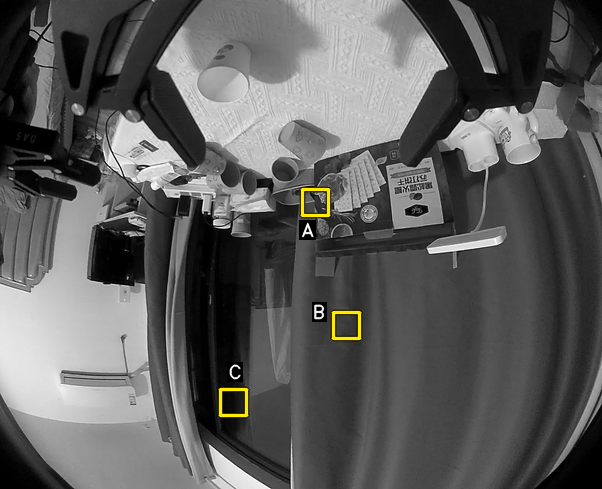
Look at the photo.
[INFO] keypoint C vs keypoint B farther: keypoint C
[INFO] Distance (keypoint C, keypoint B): 1203 mm
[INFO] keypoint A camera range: 592 mm
